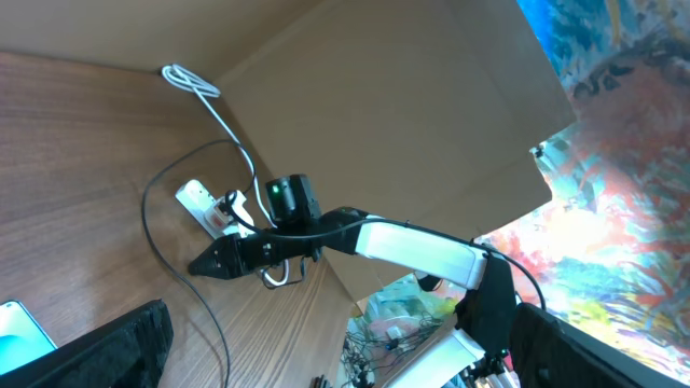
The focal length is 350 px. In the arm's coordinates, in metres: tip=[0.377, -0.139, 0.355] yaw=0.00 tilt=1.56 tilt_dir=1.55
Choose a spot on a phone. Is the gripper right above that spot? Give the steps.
Phone: pixel (27, 344)
Spot straight below the gripper: below the image
Gap right in the image ≈ -0.004 m
Gap up in the image ≈ 0.156 m
Image right, in the arm's axes = (cos(yaw), sin(yaw)) = (cos(0.00), sin(0.00)) = (1.000, 0.000)
Image up, in the arm's axes = (-sin(yaw), cos(yaw)) = (0.000, 1.000)
Move = gap right × image right + gap up × image up = -0.004 × (1.000, 0.000) + 0.156 × (0.000, 1.000) = (-0.004, 0.156) m
Target = tip + move = (0.377, -0.139) + (-0.004, 0.156) = (0.373, 0.017) m
Length of the move = √((-0.004)² + 0.156²) = 0.156 m
Lined up (within 0.02 m)? 0.156 ≥ 0.02, so no
